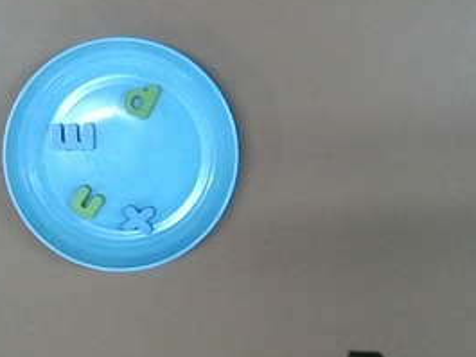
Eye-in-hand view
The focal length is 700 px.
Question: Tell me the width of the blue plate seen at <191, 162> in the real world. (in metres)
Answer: Around 0.202 m

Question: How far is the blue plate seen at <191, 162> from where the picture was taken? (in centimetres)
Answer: Around 61.2 cm

